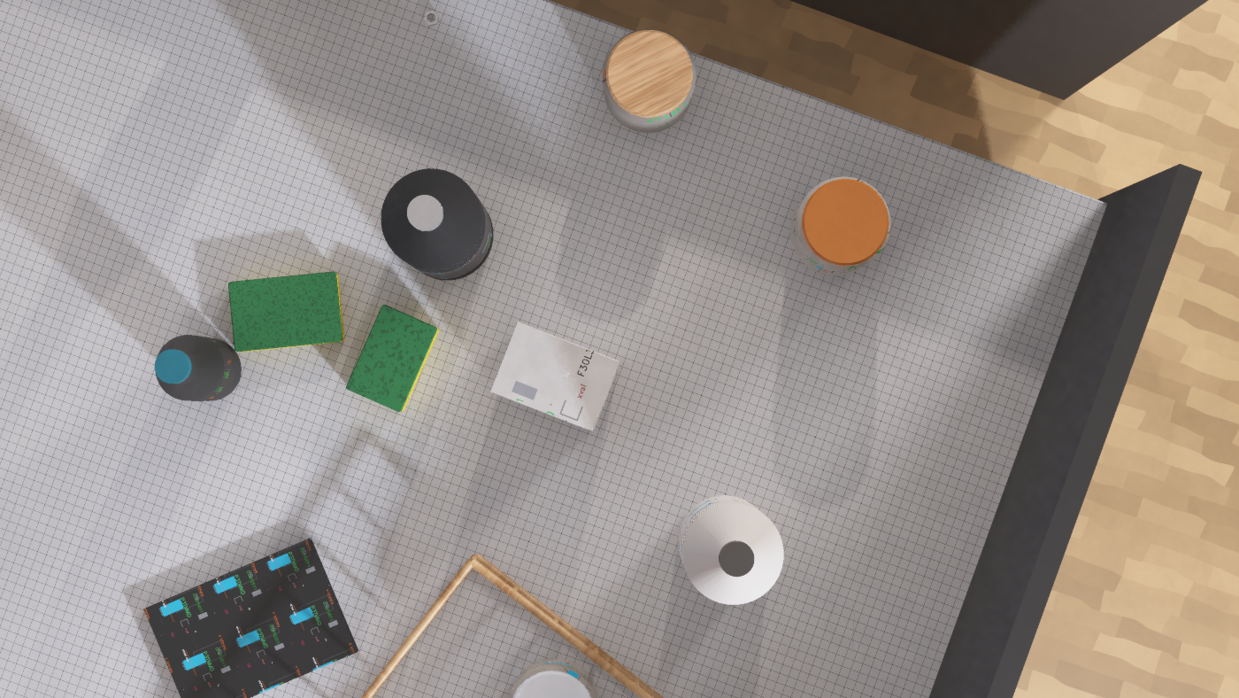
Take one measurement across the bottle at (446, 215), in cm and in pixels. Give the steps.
True size ~ 8.5 cm
Endpoints: (403, 259), (472, 190)
Size in pixels = sqrt((472 - 403)**2 + (259 - 190)**2) = 98 px
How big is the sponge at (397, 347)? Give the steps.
True size ~ 8.7 cm
Endpoints: (374, 400), (411, 316)
Size in pixels = sqrt((411 - 374)**2 + (400 - 316)**2) = 92 px
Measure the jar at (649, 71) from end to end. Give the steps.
True size ~ 9.9 cm
Endpoints: (649, 29), (649, 132)
Size in pixels = 132 - 29 = 103 px
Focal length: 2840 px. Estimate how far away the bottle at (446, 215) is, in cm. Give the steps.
Depth = focal length * true size / size in pixels = 2840 * 8.5 / 98 = 246.3 cm
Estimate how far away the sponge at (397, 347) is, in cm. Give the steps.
Depth = focal length * true size / size in pixels = 2840 * 8.7 / 92 = 268.6 cm
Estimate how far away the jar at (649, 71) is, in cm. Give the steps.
Depth = focal length * true size / size in pixels = 2840 * 9.9 / 103 = 273.0 cm
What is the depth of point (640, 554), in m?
2.707
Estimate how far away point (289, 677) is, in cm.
269.1
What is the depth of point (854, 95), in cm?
356.6
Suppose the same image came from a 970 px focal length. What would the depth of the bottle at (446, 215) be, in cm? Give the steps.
Depth = focal length * true size / size in pixels = 970 * 8.5 / 98 = 84.1 cm
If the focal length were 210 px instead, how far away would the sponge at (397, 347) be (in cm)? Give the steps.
Depth = focal length * true size / size in pixels = 210 * 8.7 / 92 = 19.9 cm
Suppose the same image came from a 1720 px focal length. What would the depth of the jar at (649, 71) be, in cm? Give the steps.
Depth = focal length * true size / size in pixels = 1720 * 9.9 / 103 = 165.3 cm
